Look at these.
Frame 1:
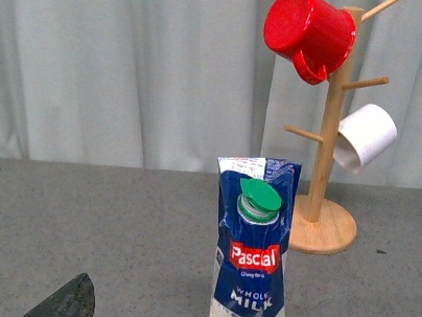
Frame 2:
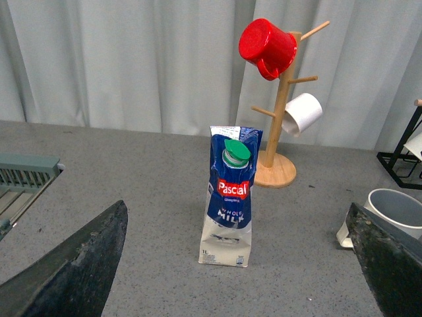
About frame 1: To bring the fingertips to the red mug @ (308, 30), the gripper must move 2.8 in to the right, 0.9 in up and 13.8 in forward.
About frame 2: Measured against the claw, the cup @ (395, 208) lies right.
